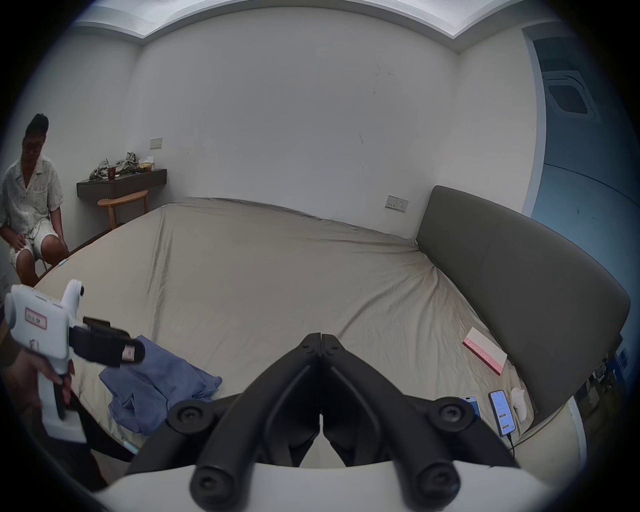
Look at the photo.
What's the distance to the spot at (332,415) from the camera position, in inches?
about 3 inches
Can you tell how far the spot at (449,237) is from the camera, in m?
about 1.01 meters
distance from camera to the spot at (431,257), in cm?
about 118 centimeters
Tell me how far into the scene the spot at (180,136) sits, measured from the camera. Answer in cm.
about 111 centimeters
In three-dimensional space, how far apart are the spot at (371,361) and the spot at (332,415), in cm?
about 41 centimeters
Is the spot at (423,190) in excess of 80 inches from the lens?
no
